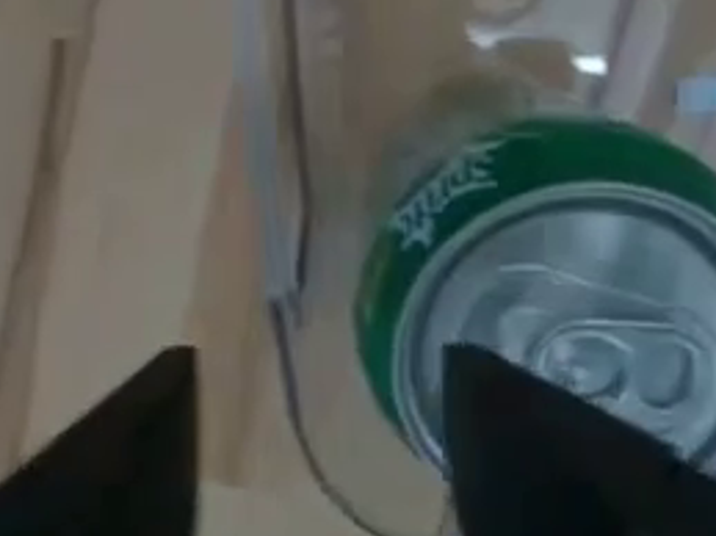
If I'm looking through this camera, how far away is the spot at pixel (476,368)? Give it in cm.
about 10.0 centimetres
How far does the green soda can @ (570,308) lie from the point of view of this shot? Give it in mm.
about 137 millimetres
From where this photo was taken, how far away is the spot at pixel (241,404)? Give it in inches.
about 11.0 inches
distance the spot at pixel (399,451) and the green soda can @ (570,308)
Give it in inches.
about 6.2 inches
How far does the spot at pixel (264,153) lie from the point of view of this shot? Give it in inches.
about 10.1 inches
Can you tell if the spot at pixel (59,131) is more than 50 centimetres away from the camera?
no
